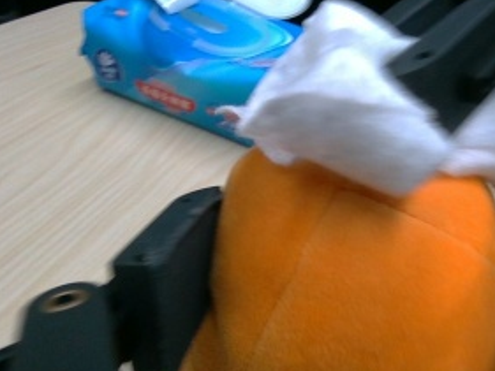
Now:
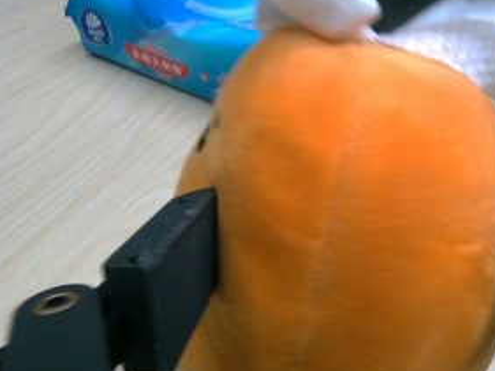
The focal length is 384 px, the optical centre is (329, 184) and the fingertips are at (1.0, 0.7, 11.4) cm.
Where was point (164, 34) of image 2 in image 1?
[173, 72]
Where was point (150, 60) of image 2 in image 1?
[159, 95]
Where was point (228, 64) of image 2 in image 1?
[232, 99]
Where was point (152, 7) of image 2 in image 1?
[161, 48]
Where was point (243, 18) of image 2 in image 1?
[247, 55]
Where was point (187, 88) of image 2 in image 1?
[194, 121]
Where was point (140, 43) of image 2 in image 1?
[150, 80]
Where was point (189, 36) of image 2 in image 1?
[196, 73]
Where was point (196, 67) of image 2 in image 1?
[202, 102]
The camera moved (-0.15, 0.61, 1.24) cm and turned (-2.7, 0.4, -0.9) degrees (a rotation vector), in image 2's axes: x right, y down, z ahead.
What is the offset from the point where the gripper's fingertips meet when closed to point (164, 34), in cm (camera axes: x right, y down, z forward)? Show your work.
Same point in image 1: (173, 72)
Lens distortion: small
With the camera's turn undone = (173, 72) rotated by (2.7, -0.4, 0.9) degrees = (169, 49)
Parallax in y = 49 - 34 = 15 px
Pixels from centre = 49 - 184 = -135 px
Depth = (focal length × move down - pixels from centre × move ahead) / parallax = (384 × 0.61 - (-135) × 1.24) / 15 = (234.24 - (-167.4)) / 15 = 401.64 / 15 = 26.8 cm
Right of the camera ≈ -11.6 cm
Down from the camera ≈ -10.6 cm
Offset = (right, down, depth) - fingertips = (-11.6, -10.6, 26.8) - (1.0, 0.7, 11.4) = (-12.6, -11.3, 15.4) cm
Between the fingers? no
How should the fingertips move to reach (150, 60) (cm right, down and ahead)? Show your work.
Same point in image 1: (159, 95)
Lens distortion: small
With the camera's turn undone = (159, 95) rotated by (2.7, -0.4, 0.9) degrees = (155, 73)
Parallax in y = 73 - 60 = 13 px
Pixels from centre = 73 - 184 = -111 px
Depth = (focal length × move down - pixels from centre × move ahead) / parallax = (384 × 0.61 - (-111) × 1.24) / 13 = (234.24 - (-137.64)) / 13 = 371.88 / 13 = 28.6 cm
Right of the camera ≈ -13.4 cm
Down from the camera ≈ -9.4 cm
Offset = (right, down, depth) - fingertips = (-13.4, -9.4, 28.6) - (1.0, 0.7, 11.4) = (-14.4, -10.1, 17.2) cm
Between the fingers? no
